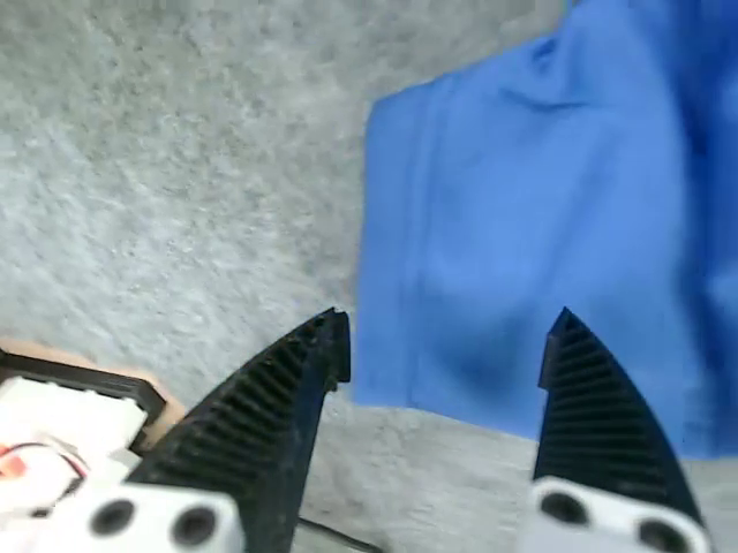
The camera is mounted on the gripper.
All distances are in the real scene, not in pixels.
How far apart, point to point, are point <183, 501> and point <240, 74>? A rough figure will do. 0.09 meters.
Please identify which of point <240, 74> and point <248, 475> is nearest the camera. Point <248, 475>.
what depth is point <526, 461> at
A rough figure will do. 0.18 meters.
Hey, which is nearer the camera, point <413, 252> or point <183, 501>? Point <183, 501>.
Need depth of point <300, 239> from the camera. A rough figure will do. 0.14 meters.
